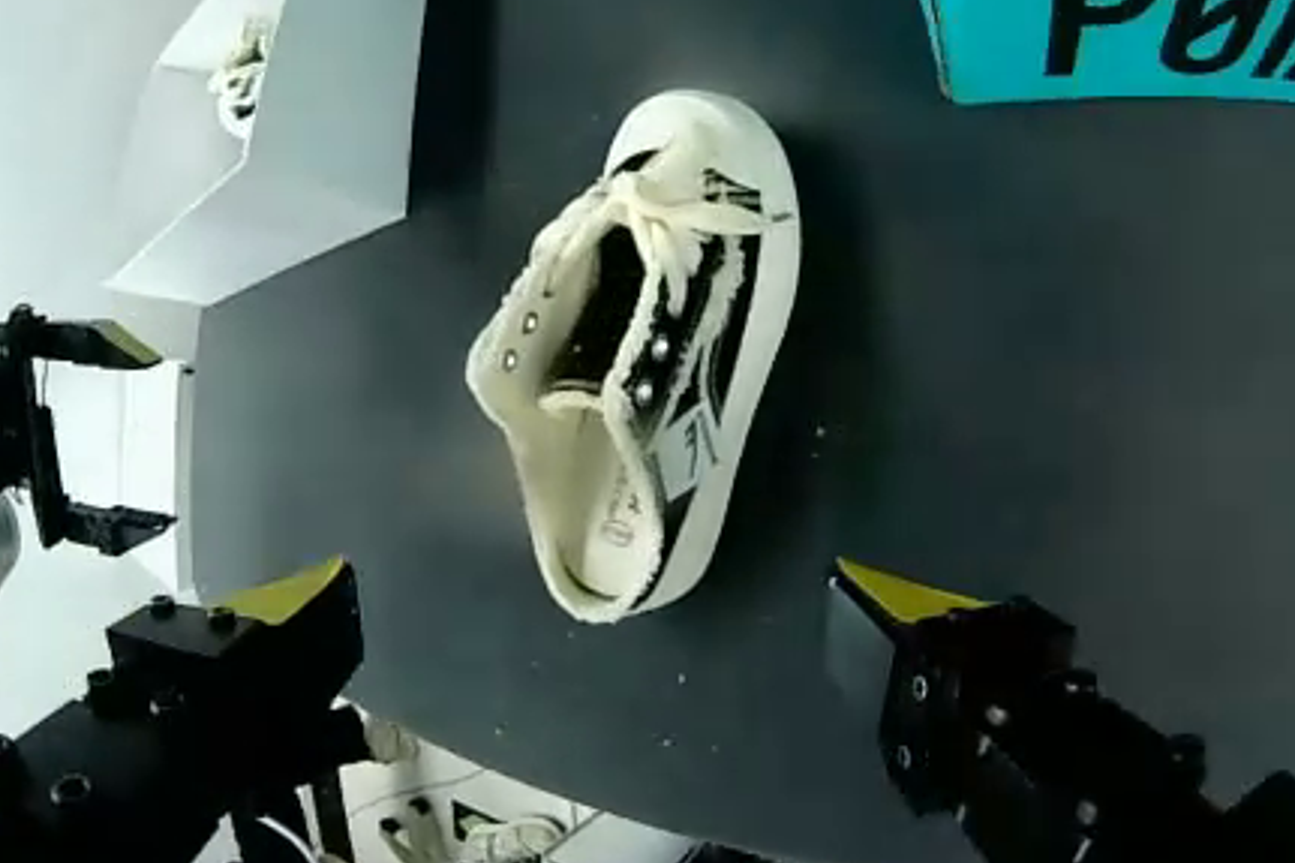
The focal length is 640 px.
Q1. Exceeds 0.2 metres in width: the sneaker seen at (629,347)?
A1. nope

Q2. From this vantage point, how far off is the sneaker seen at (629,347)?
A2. approximately 228 millimetres

